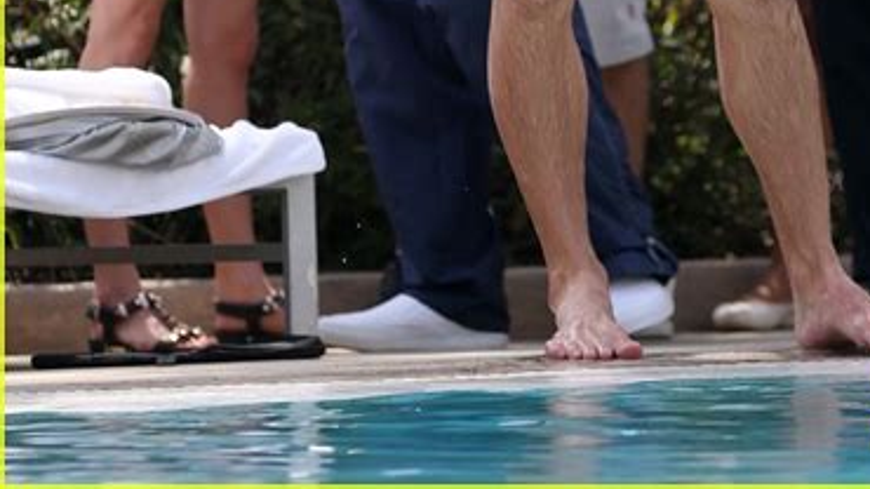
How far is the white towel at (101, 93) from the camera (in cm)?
1543.7
